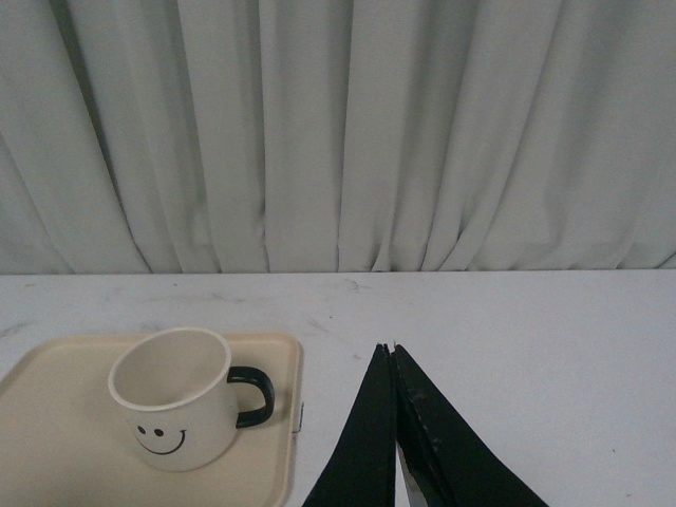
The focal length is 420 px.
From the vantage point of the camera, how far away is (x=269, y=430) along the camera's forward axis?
386 millimetres

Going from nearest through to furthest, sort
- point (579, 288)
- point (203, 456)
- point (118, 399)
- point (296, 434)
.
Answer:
1. point (118, 399)
2. point (203, 456)
3. point (296, 434)
4. point (579, 288)

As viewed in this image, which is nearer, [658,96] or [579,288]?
[658,96]

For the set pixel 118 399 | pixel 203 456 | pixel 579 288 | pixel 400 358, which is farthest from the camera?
pixel 579 288

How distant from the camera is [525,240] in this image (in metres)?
0.580

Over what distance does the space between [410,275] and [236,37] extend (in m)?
0.378

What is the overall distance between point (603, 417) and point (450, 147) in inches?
12.78

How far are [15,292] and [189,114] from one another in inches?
14.66

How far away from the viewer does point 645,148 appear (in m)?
0.495

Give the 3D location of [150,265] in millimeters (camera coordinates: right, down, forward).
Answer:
(-277, 10, 616)

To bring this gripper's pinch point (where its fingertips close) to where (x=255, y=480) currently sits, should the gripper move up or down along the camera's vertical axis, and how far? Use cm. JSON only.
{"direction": "down", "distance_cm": 16.1}

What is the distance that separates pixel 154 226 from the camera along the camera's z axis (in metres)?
0.571

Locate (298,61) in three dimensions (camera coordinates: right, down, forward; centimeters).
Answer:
(-4.3, -20.9, 44.3)

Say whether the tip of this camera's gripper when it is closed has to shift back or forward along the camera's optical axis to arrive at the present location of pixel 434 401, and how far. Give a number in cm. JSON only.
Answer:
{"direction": "back", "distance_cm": 2.4}

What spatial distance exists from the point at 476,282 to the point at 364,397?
1.825ft

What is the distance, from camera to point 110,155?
1.707 feet

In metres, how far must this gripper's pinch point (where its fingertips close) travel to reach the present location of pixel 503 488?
0.046

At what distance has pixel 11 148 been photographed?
49.0cm

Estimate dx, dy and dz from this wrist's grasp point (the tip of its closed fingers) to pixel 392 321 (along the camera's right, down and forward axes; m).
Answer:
(0.059, 0.056, 0.426)

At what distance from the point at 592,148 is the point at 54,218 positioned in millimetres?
684

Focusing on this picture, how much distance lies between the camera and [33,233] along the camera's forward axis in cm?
57.2

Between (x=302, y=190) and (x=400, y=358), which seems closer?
(x=400, y=358)

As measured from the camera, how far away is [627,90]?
45.7 cm

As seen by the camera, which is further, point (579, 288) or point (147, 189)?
point (579, 288)

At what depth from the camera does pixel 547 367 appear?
459mm

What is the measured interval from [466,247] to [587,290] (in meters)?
0.180

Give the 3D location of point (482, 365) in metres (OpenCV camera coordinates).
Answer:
(0.157, 0.118, 0.460)
